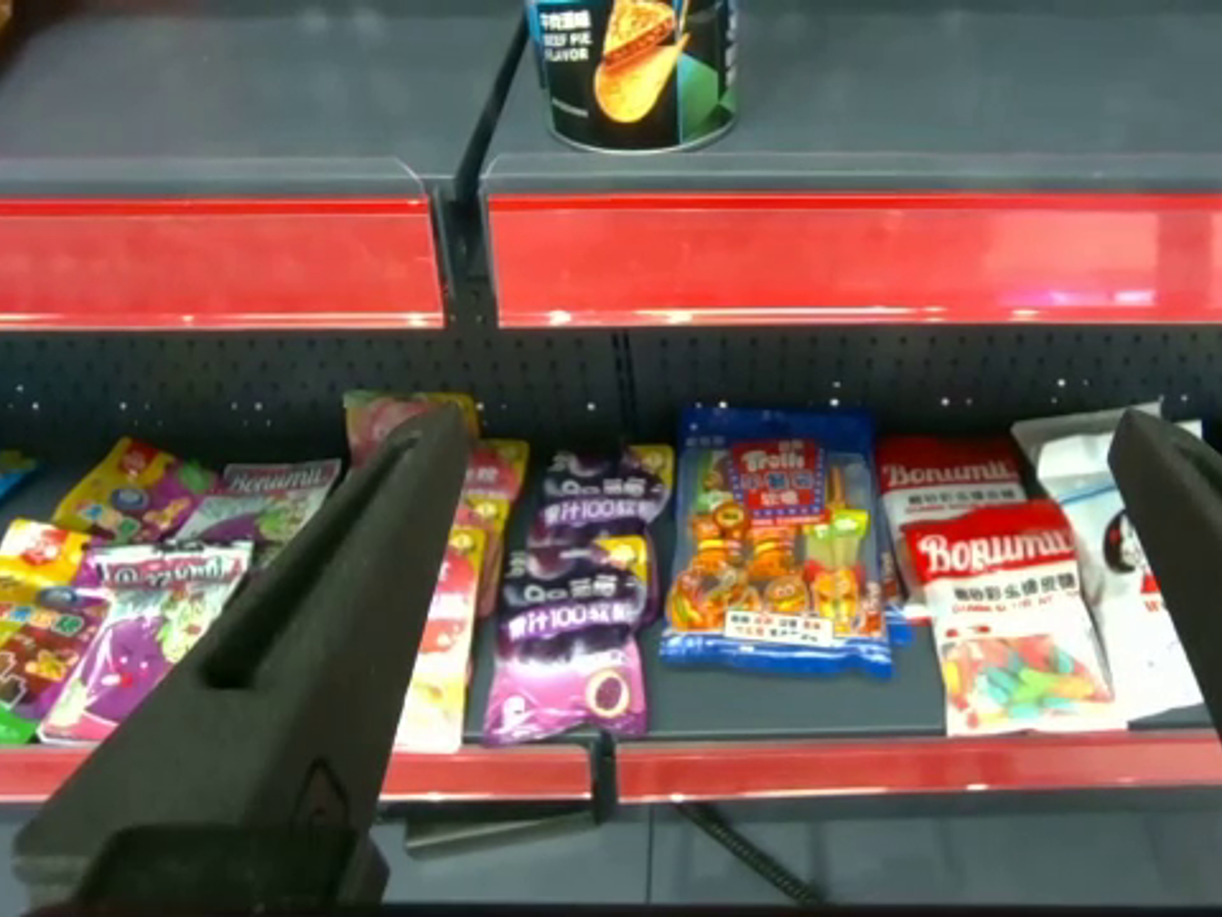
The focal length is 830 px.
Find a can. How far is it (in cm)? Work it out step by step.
Pixel: (635, 54)
Edges: (540, 76), (734, 76)
Size in the image = 734 - 540 = 194 px
Physical size ≈ 6.1 cm
Depth = focal length × physical size / size in the image = 830 × 6.1 / 194 = 26.1 cm
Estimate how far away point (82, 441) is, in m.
0.73
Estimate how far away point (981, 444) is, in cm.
70.6
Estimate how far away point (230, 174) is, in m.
0.25
